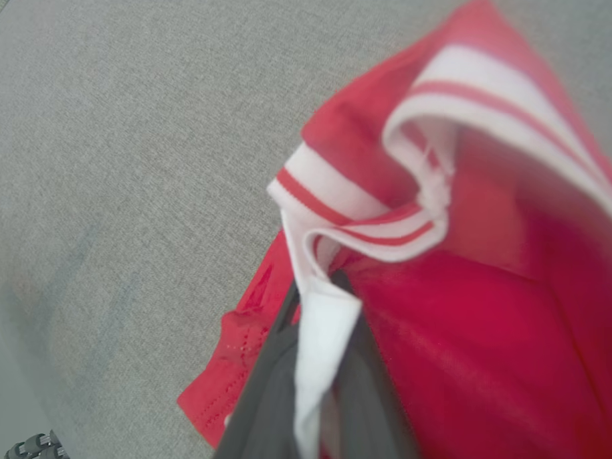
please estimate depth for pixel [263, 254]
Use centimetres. 14.7 centimetres
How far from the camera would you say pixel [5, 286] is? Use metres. 0.226 metres
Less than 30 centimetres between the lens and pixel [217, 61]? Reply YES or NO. YES
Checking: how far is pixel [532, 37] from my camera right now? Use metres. 0.132 metres
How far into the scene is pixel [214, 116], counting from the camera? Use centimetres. 18.3 centimetres
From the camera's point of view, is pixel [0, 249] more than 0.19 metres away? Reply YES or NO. YES
